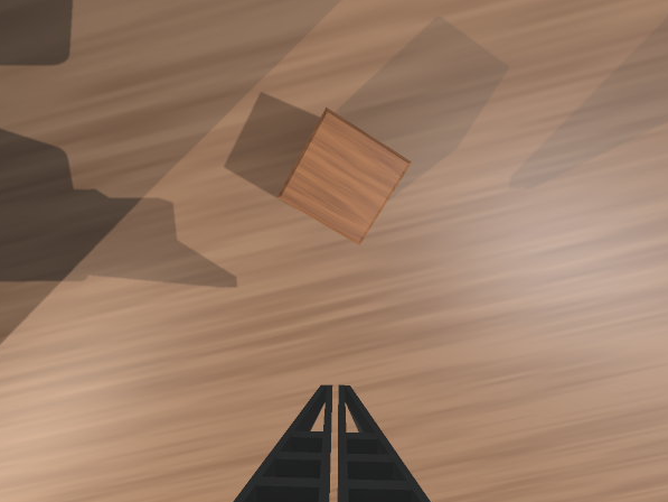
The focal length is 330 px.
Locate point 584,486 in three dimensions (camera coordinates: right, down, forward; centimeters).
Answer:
(13.1, 12.3, 17.3)

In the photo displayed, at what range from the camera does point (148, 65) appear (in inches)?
4.64

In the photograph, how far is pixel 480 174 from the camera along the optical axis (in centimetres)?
13.0

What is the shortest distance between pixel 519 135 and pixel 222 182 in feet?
0.383

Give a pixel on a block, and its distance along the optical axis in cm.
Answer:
(344,177), 10.0 cm

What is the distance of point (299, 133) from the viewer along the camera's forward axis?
0.125 m

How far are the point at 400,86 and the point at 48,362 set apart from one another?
0.191 metres

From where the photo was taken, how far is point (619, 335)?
0.494 ft

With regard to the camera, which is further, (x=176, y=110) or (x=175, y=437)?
(x=175, y=437)

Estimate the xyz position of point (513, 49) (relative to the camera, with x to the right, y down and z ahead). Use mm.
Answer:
(65, -73, 119)

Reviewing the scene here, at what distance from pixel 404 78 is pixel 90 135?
0.119 metres

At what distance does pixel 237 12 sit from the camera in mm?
114

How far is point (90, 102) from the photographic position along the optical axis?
0.395ft

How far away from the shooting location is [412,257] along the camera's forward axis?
139mm

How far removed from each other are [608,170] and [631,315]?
0.221ft

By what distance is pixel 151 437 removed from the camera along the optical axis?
16.0 cm

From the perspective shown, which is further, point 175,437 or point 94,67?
point 175,437
